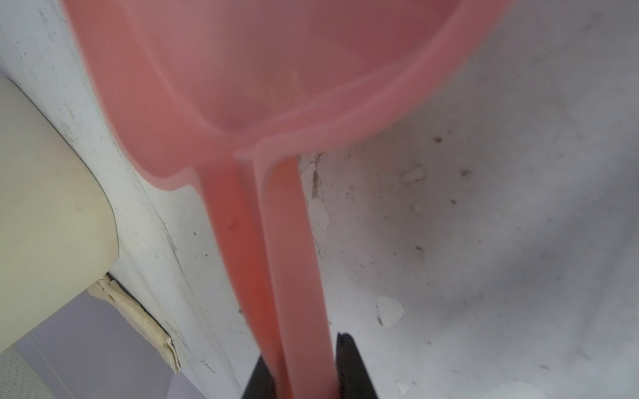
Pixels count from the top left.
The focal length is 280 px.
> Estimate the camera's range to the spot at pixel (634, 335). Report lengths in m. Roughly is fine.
0.07 m
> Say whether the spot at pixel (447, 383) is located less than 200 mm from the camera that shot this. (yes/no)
yes
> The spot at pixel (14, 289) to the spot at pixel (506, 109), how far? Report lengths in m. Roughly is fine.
0.33 m
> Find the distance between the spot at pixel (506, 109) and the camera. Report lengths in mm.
61 mm
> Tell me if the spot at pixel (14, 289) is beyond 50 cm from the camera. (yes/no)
no
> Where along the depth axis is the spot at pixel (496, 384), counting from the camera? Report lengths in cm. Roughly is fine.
10 cm
